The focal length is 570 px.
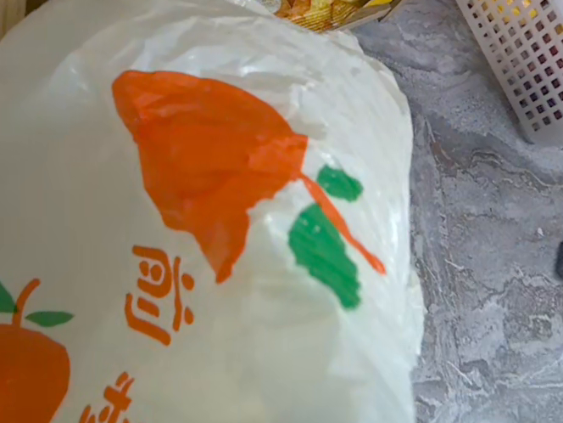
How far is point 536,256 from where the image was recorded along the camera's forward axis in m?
0.462

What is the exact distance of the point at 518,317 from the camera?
43.5 centimetres

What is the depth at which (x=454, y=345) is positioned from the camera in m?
0.404

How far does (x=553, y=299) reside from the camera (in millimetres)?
456

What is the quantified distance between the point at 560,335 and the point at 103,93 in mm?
421

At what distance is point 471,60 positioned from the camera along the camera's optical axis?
0.496 meters

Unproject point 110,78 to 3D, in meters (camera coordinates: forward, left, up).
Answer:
(0.136, 0.041, 0.031)

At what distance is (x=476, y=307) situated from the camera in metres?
0.421

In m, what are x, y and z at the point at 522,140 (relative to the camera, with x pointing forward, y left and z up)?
(0.495, -0.216, 0.061)

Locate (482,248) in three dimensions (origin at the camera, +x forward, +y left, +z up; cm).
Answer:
(43.9, -15.5, -2.4)

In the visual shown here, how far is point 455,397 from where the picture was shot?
39.3cm

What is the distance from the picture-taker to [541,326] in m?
0.443

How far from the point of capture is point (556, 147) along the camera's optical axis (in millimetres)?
515
